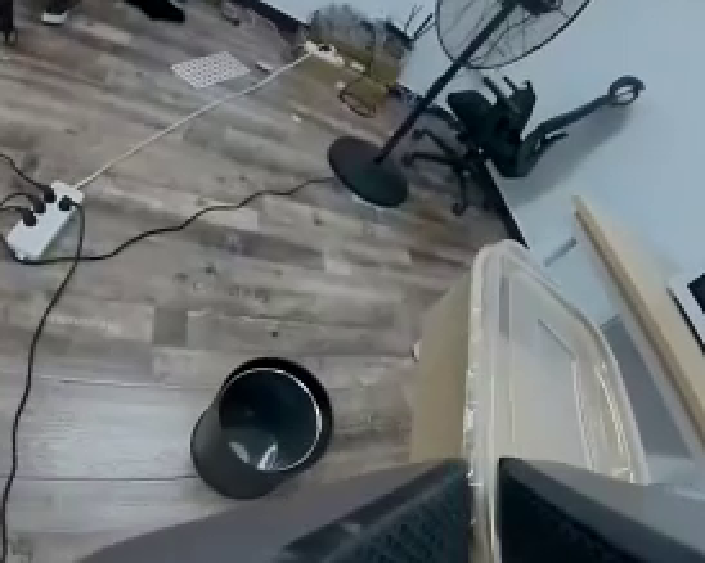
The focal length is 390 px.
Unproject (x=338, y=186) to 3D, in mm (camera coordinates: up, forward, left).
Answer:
(403, 1690, 69)

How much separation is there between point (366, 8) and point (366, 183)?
52.89 inches

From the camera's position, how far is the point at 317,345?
1.20 metres

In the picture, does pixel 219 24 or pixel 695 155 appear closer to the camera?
pixel 695 155

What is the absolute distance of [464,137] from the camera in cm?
213.6

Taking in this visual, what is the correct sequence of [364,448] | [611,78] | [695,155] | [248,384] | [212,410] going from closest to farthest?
1. [212,410]
2. [248,384]
3. [364,448]
4. [695,155]
5. [611,78]

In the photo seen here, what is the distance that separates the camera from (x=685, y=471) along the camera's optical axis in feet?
4.02

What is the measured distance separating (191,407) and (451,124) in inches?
104.55

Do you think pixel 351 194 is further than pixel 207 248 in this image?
Yes

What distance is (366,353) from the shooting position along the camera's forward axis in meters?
1.27

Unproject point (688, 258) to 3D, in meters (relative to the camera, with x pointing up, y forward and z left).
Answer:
(0.107, 1.375, -1.531)

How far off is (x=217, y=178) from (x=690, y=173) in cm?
207.1

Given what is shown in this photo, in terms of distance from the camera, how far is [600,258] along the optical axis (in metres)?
0.77

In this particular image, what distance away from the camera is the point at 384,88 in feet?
7.68

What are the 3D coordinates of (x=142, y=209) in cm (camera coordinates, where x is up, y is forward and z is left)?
(20.1, 115.5, 61.7)

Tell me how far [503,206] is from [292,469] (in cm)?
216.5

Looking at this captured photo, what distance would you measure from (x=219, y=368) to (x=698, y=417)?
3.603 feet

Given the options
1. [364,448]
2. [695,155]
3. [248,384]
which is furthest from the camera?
[695,155]

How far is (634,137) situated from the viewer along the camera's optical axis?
1663 mm

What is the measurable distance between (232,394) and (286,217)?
74.3 cm

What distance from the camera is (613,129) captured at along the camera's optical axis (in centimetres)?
177.5

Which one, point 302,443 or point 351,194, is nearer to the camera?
point 302,443

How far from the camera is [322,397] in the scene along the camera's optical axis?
2.690 ft
